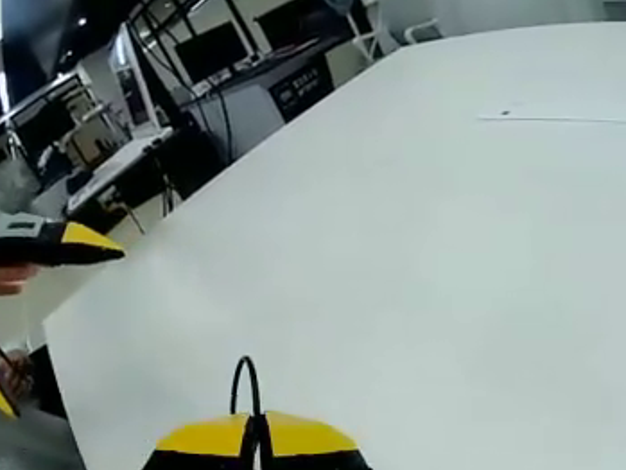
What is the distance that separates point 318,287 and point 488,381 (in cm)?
16.8

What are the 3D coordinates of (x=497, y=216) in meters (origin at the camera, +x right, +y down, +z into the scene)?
(0.159, -0.016, 0.299)

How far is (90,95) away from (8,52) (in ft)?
4.72

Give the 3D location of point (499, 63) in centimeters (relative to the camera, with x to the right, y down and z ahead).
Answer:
(36.9, -31.7, 61.1)

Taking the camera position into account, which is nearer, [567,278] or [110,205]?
[567,278]

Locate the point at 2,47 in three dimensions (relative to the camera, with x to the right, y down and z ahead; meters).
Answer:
(-3.162, -2.048, 2.644)

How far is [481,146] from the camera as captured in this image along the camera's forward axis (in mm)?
402

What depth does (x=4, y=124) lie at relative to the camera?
3767mm

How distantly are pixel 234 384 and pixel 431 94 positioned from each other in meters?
0.56

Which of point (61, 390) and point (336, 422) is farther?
point (61, 390)

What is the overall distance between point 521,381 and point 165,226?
55.3cm

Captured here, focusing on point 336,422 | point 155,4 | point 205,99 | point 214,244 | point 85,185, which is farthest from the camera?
point 155,4

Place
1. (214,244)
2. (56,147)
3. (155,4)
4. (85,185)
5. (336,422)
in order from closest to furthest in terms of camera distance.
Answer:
(336,422), (214,244), (85,185), (56,147), (155,4)

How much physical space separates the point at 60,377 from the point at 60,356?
0.05 metres

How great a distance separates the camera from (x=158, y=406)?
26.6 centimetres

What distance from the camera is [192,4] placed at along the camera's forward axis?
385.6 cm

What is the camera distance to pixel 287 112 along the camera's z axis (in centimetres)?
220.6

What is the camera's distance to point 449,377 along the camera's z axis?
0.20 meters

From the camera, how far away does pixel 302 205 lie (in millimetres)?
458

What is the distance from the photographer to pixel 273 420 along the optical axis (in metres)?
0.10

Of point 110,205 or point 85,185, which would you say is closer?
point 85,185

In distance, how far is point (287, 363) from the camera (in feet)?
0.86

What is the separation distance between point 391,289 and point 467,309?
0.209 feet
